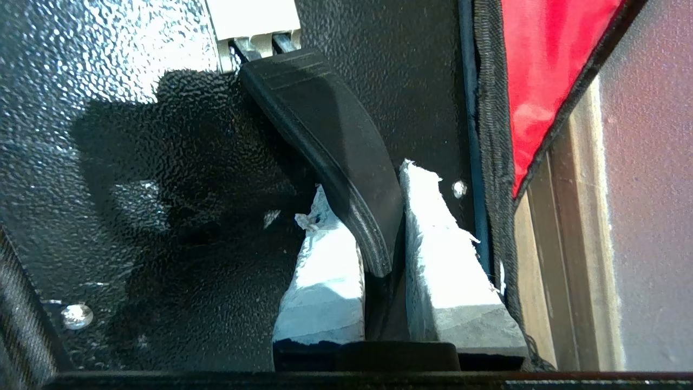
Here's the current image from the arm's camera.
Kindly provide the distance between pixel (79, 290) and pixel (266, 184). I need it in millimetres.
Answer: About 78 millimetres apart.
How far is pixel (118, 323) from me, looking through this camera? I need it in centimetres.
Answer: That's 13.6 centimetres.
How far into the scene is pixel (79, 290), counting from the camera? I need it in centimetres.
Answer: It's roughly 12.7 centimetres from the lens.
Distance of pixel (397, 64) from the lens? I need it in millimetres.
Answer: 161 millimetres, roughly.
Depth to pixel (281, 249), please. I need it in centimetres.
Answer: Around 15.6 centimetres.
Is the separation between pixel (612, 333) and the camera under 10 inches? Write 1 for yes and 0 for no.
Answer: 0
